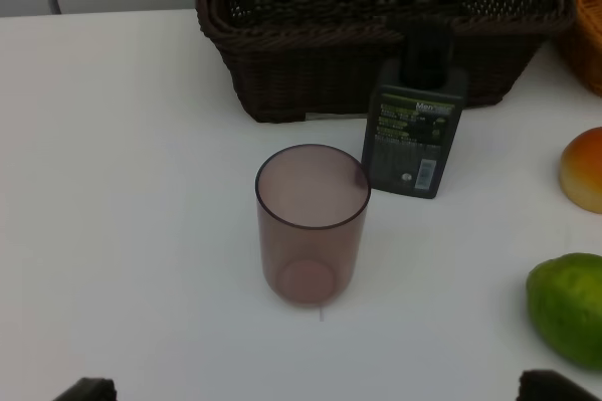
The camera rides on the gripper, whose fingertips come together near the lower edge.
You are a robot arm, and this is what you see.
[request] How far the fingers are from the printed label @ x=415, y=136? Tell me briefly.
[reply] 338 mm in a straight line.
